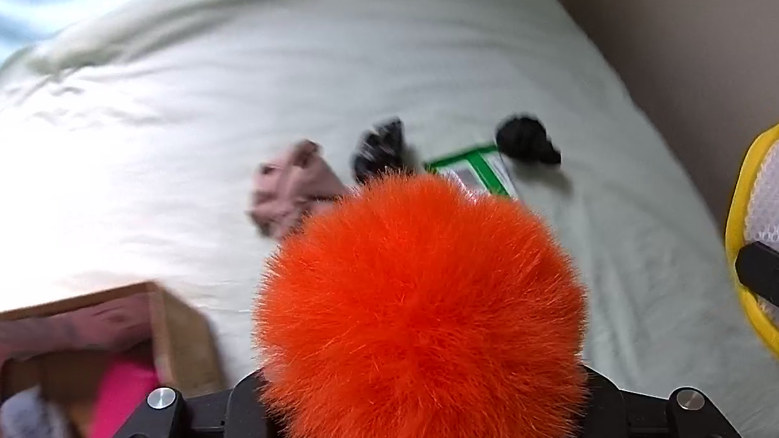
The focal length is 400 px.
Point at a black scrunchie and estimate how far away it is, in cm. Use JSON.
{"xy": [524, 141], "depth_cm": 36.7}
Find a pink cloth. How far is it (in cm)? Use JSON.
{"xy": [290, 188], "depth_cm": 32.4}
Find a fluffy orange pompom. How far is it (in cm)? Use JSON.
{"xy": [419, 340], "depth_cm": 5.7}
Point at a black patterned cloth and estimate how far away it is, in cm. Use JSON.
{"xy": [377, 146], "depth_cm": 34.0}
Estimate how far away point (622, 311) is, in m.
0.319
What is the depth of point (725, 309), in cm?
32.2
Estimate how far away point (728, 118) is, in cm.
46.5
